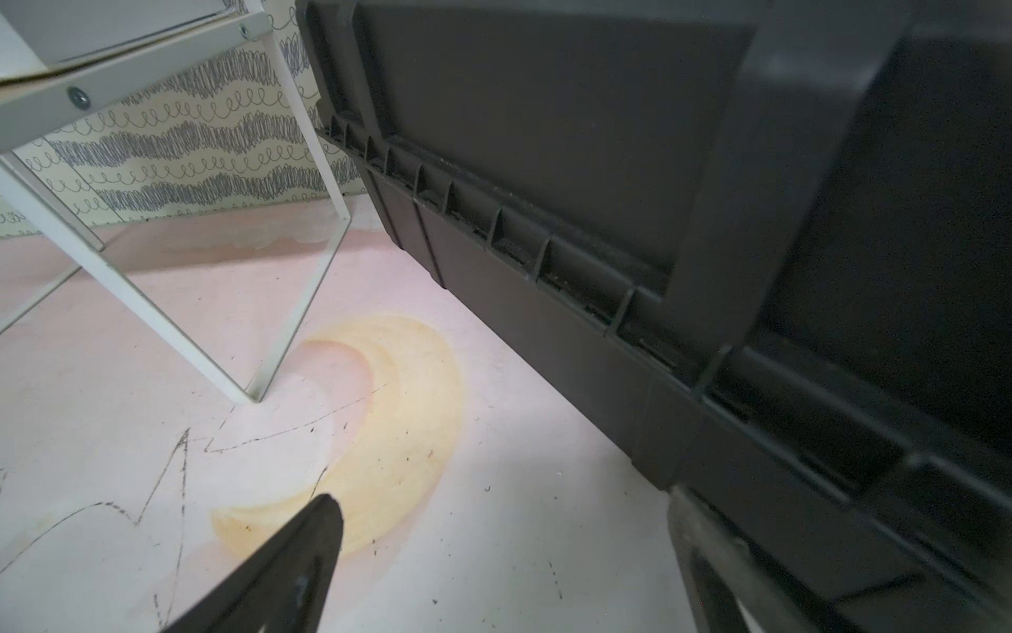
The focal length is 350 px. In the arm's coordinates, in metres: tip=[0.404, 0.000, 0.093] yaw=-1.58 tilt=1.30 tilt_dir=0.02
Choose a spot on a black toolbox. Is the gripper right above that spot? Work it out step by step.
Black toolbox: pixel (704, 194)
Where the gripper would land: (523, 587)
Gap right in the picture ≈ 0.048 m
Gap up in the picture ≈ 0.031 m
Picture right, in the arm's axes = (cos(yaw), sin(yaw)) = (cos(-1.58), sin(-1.58)) = (-0.009, -1.000)
Picture up, in the arm's axes = (-sin(yaw), cos(yaw)) = (1.000, -0.009)
Move = gap right × picture right + gap up × picture up = 0.048 × (-0.009, -1.000) + 0.031 × (1.000, -0.009) = (0.031, -0.048) m
Target = tip + move = (0.404, 0.000) + (0.031, -0.048) = (0.435, -0.048) m
Distance to move = √(0.031² + (-0.048)²) = 0.057 m
Lined up (within 0.02 m)? 0.057 ≥ 0.02, so no
